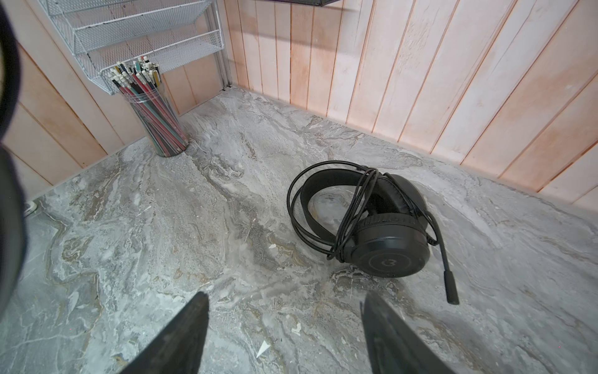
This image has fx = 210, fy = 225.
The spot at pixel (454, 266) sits 0.323 meters from the camera.
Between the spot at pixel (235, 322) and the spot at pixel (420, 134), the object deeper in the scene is the spot at pixel (420, 134).
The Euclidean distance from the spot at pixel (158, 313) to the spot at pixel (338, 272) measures 0.268 meters.
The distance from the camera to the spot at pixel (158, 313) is 0.300 meters.
